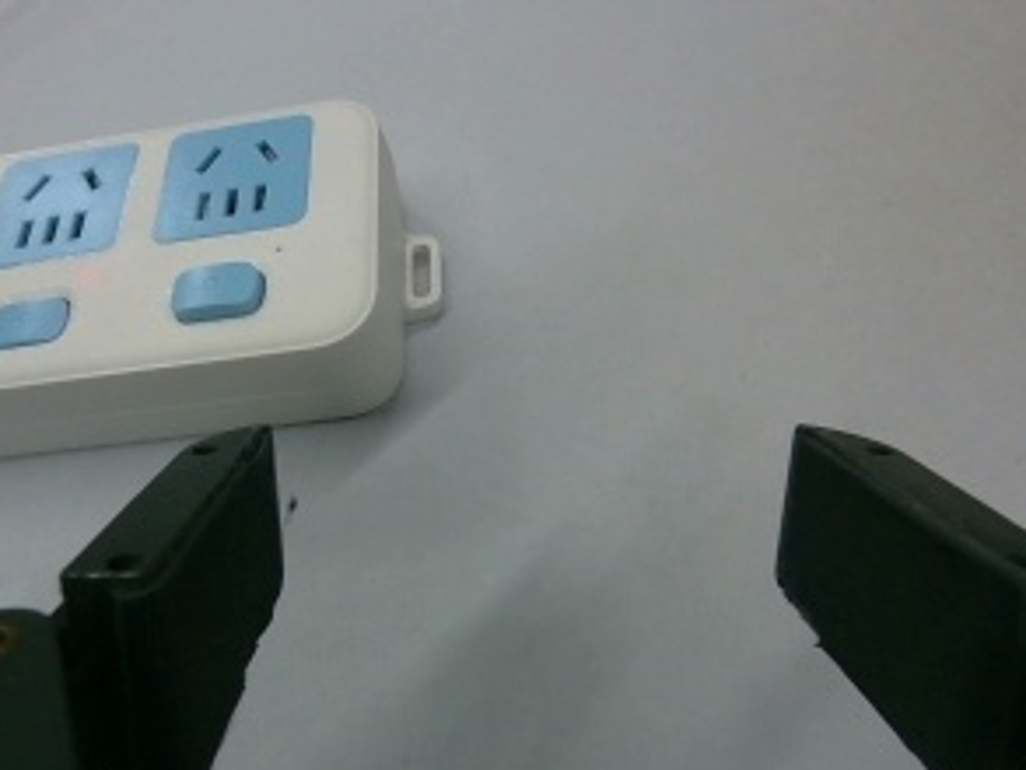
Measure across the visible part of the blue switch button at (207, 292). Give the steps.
Actual size ~ 1.9 cm
Edges: (171, 298), (265, 285)
Apparent size = sqrt((265 - 171)**2 + (298 - 285)**2) = 95 px
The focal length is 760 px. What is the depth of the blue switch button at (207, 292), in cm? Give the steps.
Depth = focal length * actual size / apparent size = 760 * 1.9 / 95 = 15.2 cm
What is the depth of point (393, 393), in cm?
17.2
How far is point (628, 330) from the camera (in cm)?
17.1
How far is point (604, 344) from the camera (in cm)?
17.0
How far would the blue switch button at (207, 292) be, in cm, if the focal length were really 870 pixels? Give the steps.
Depth = focal length * actual size / apparent size = 870 * 1.9 / 95 = 17.4 cm
